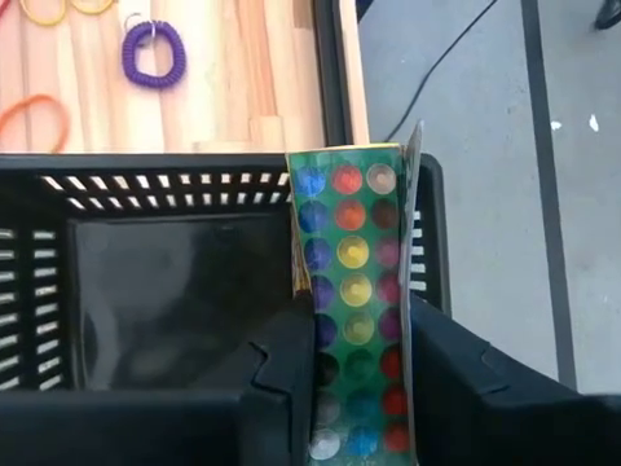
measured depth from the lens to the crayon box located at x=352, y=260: 0.089 metres
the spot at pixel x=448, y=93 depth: 1.359 metres
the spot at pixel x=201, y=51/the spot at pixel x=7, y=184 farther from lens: the spot at pixel x=201, y=51
